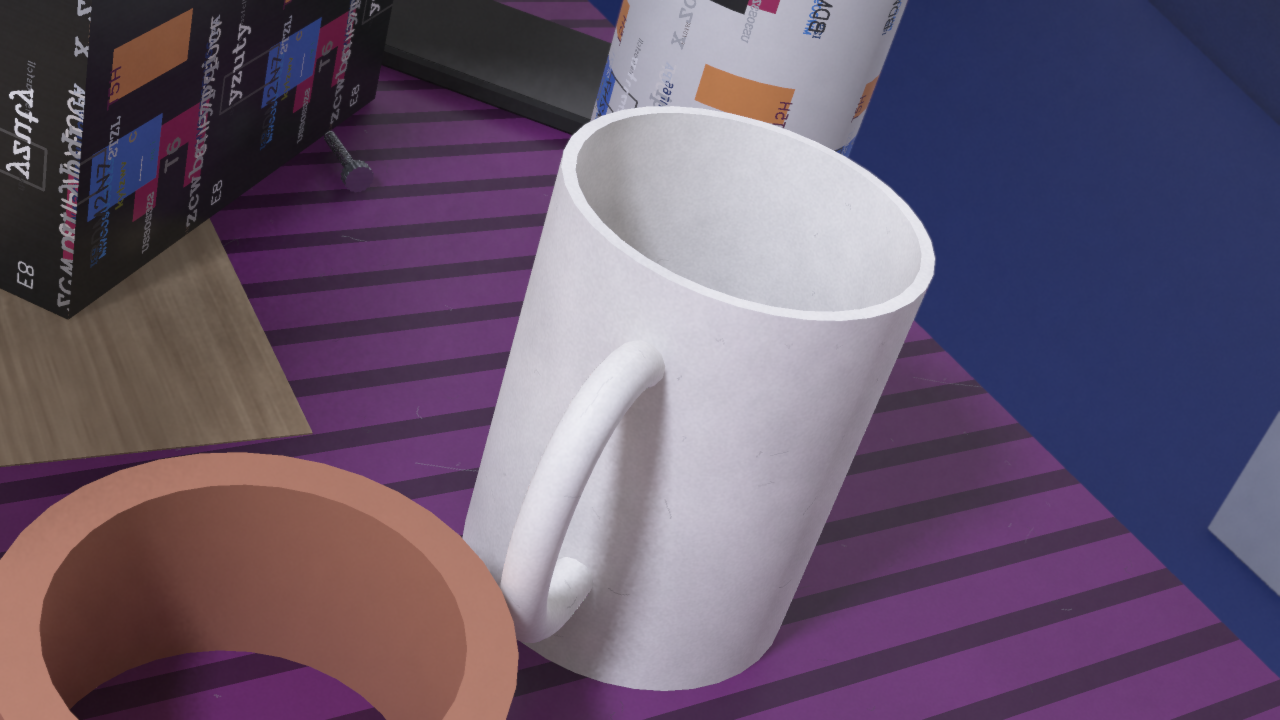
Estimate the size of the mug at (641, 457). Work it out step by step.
Real size ~ 13.4 cm
Endpoints: (554, 661), (784, 129)
Size in the image = sqrt((784 - 554)**2 + (661 - 129)**2) = 580 px
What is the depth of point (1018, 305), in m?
2.367
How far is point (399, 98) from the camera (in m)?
0.574
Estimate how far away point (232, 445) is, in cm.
40.8
